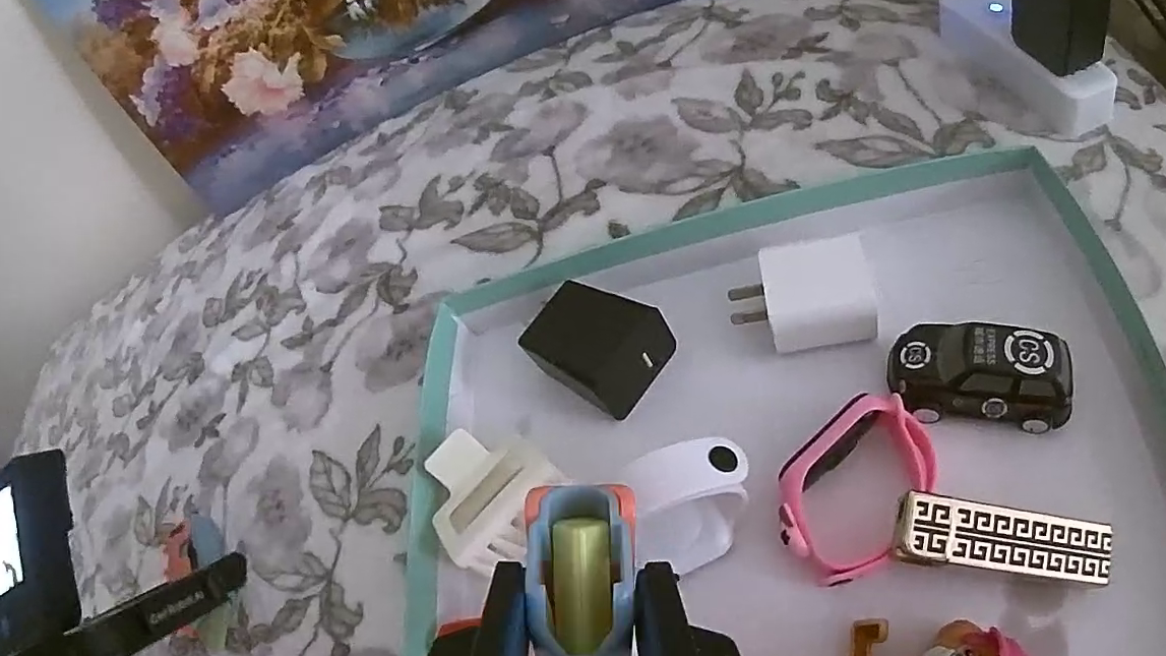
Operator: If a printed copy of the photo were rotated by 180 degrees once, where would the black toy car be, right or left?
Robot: Left.
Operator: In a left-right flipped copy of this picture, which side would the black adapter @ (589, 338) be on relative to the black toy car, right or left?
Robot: Right.
